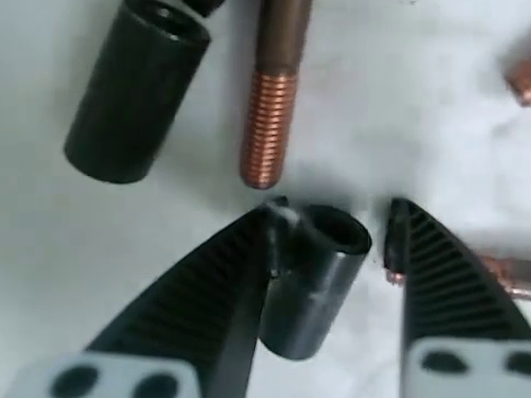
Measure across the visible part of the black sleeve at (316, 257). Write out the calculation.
True span ≈ 4.0 cm
Endpoints: (311, 355), (319, 205)
Span in pixels = √((319 − 311)² + (355 − 205)²) = 150 px
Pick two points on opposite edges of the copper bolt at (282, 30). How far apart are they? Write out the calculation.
True span ≈ 1.0 cm
Endpoints: (259, 26), (306, 35)
Span in pixels = √((306 − 259)² + (35 − 26)²) = 48 px
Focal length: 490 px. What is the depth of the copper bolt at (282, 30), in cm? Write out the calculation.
Depth = focal length × true span ÷ span in pixels = 490 × 1.0 ÷ 48 = 10.2 cm
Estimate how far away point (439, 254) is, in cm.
10.7
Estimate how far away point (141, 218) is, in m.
0.135
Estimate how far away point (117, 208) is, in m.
0.133
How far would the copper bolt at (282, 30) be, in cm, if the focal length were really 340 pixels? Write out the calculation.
Depth = focal length × true span ÷ span in pixels = 340 × 1.0 ÷ 48 = 7.1 cm
